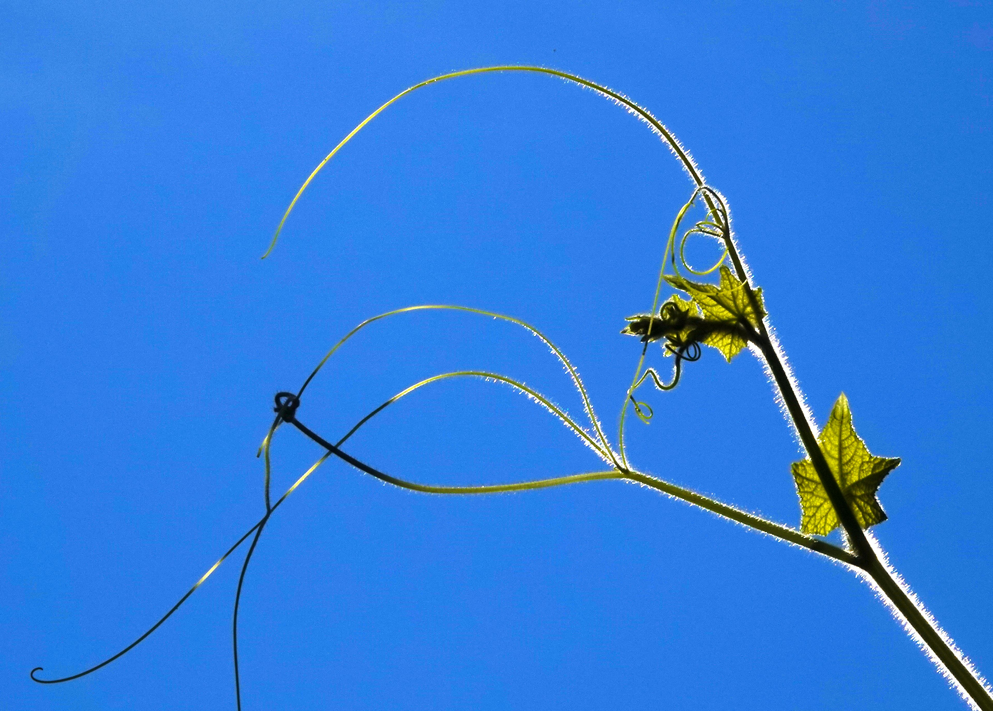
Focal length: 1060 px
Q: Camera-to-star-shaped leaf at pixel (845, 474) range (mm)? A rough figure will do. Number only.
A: 305
